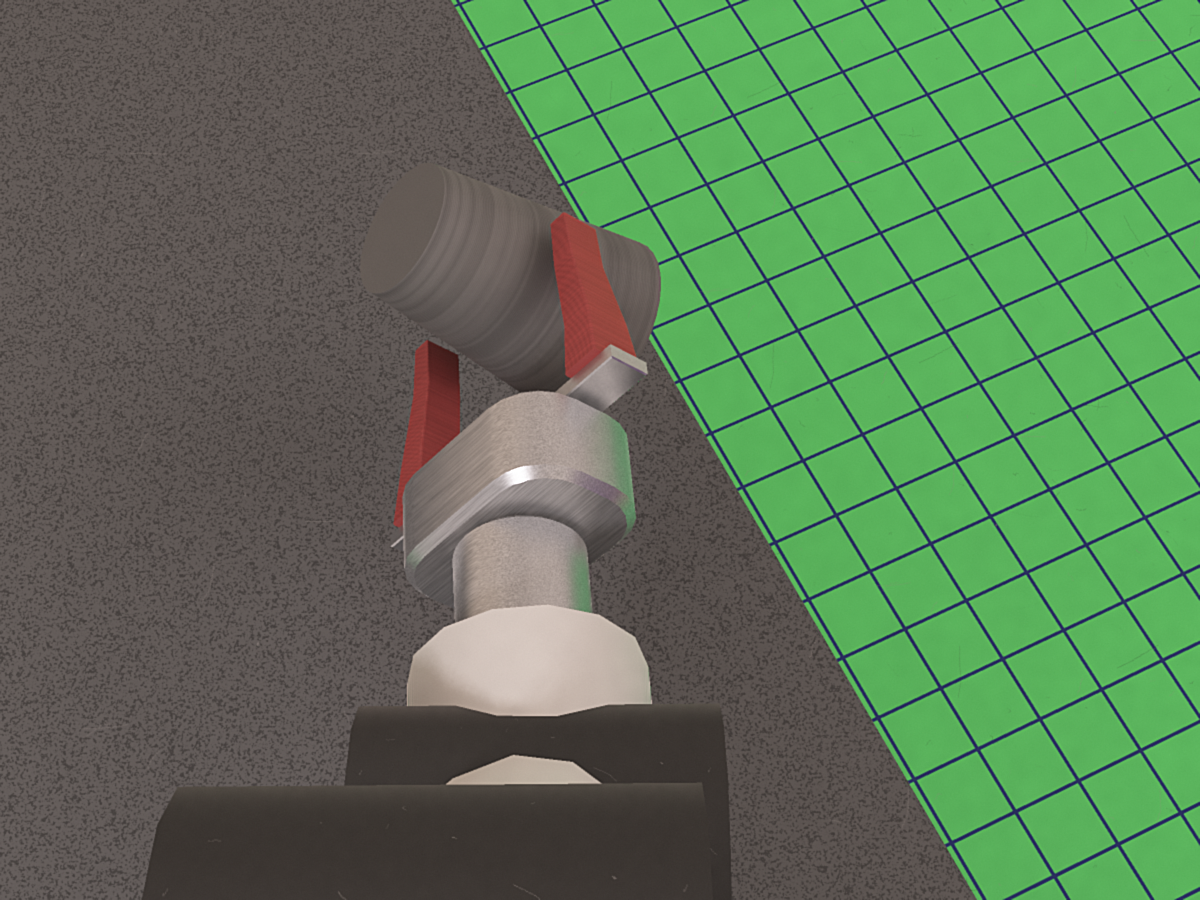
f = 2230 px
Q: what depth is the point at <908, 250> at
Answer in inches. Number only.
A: 68.7
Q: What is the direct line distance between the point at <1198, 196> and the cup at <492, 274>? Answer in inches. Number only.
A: 44.3
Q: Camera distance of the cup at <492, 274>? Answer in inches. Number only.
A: 30.7
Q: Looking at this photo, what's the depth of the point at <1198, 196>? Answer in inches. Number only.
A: 69.7
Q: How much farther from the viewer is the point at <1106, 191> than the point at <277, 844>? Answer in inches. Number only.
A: 53.0
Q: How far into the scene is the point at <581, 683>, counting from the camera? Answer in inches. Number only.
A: 25.9
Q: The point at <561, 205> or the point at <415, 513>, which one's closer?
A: point at <415, 513>
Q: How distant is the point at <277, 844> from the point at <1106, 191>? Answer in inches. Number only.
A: 57.1
